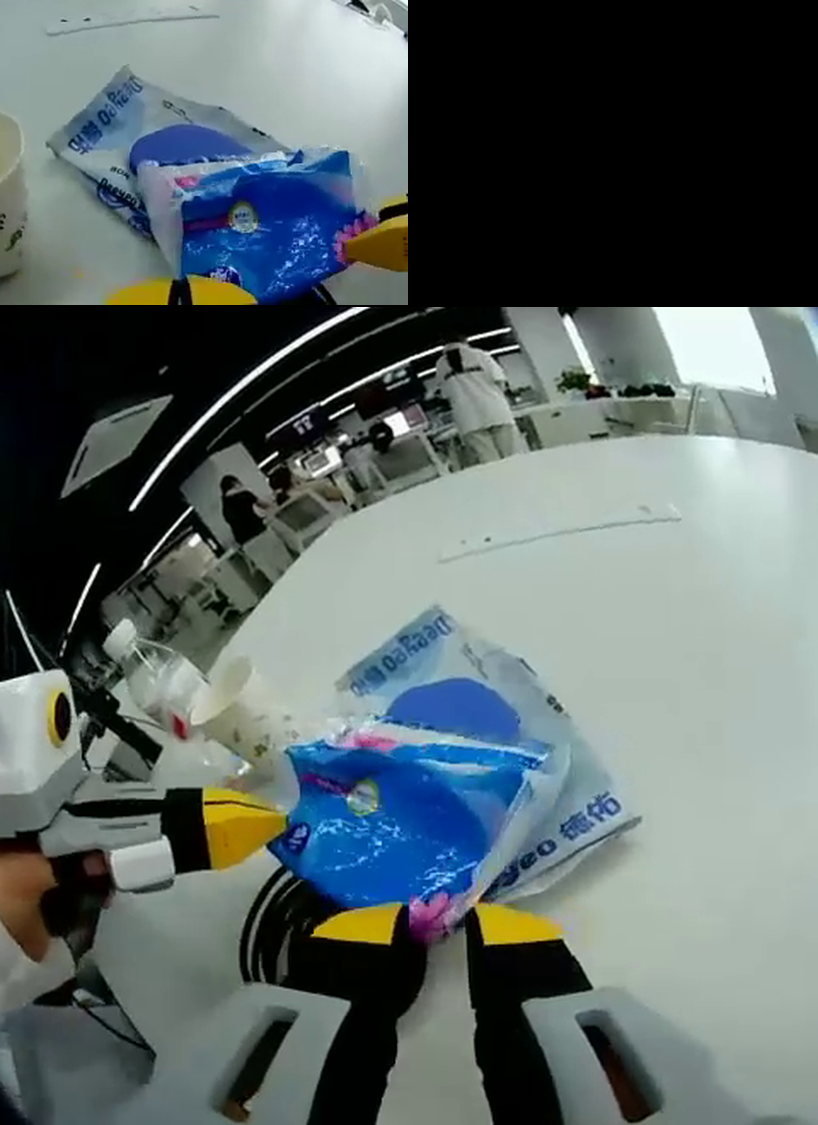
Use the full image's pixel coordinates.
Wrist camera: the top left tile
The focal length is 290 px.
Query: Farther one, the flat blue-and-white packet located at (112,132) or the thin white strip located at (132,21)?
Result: the thin white strip
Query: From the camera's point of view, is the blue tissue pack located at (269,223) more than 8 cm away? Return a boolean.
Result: true
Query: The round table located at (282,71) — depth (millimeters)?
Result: 377 mm
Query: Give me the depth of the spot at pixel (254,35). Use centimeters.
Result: 44.1 cm
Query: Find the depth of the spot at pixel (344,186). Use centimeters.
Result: 16.6 cm
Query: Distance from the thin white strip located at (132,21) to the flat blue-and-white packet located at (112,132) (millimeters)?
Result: 247 mm
